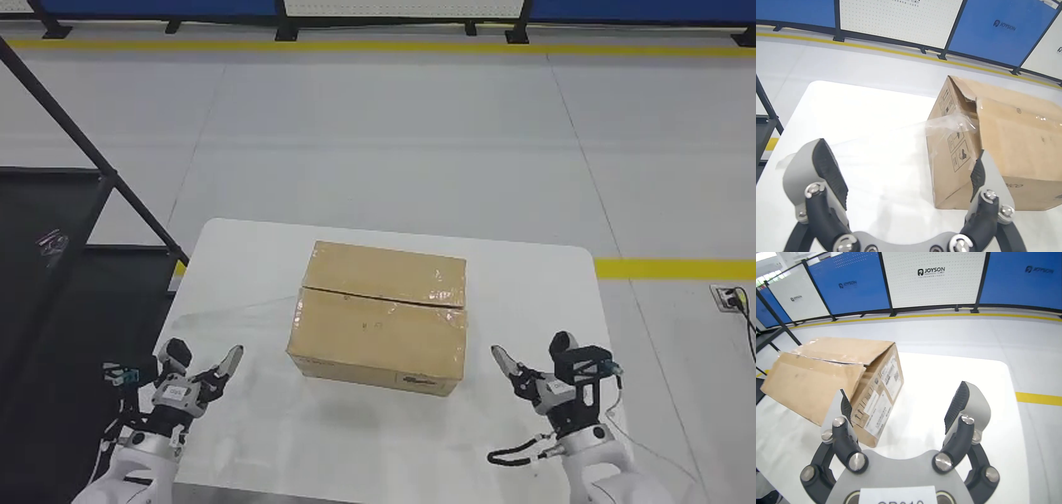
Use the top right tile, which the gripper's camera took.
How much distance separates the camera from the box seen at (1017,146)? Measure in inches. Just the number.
9.2
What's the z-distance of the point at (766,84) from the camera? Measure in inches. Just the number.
47.0
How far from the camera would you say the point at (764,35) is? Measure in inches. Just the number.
67.5
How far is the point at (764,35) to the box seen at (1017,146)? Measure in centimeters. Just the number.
256.5
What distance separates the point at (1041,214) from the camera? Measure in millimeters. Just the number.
359
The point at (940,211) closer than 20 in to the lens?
yes
